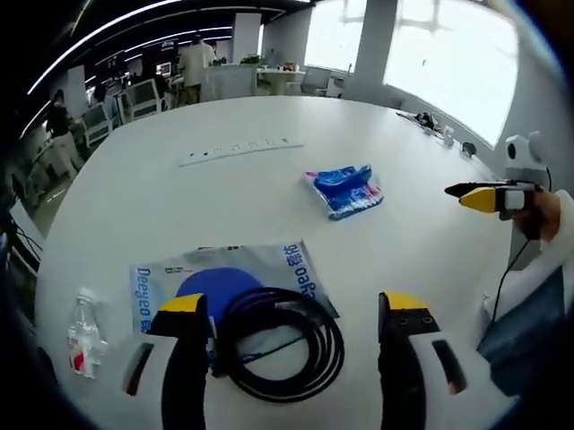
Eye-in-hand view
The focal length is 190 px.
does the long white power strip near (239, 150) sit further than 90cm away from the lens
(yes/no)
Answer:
no
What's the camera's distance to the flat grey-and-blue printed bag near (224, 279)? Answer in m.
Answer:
about 0.183m
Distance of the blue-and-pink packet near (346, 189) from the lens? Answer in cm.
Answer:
about 31.5cm
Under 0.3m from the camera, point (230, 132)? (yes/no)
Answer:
no
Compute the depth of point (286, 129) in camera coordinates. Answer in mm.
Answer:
about 512mm
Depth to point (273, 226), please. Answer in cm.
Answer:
about 26.1cm
